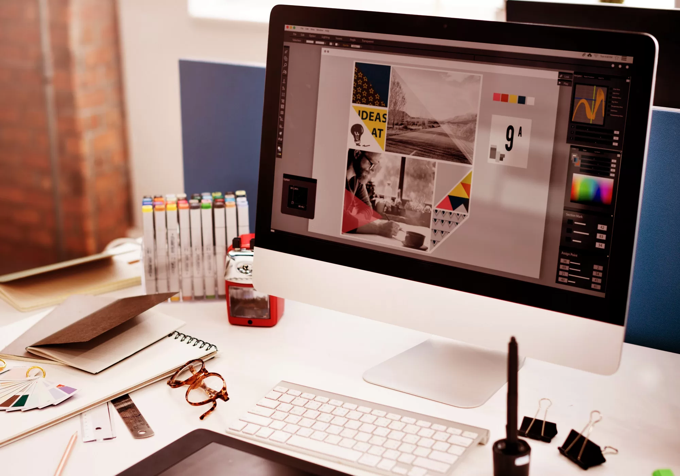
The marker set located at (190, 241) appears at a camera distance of 140.3 cm.
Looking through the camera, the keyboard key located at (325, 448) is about 103.5 cm away.
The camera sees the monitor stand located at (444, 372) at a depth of 119.1 cm.
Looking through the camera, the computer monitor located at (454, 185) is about 112.5 cm away.
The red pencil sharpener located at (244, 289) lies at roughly 131.6 cm from the camera.
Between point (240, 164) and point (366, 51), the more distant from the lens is point (240, 164).
